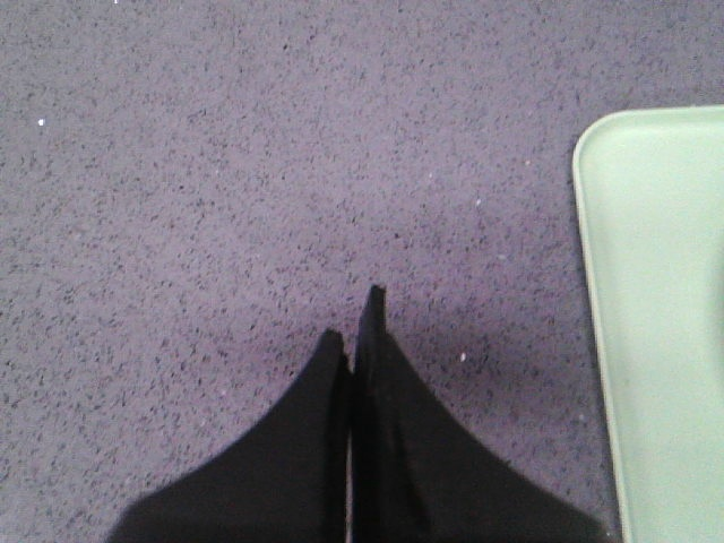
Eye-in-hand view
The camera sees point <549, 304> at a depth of 300 mm.
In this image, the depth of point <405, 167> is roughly 336 mm.
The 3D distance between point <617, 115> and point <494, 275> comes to 113 mm.
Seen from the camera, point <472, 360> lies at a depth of 296 mm.
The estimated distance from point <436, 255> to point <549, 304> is 66 mm.
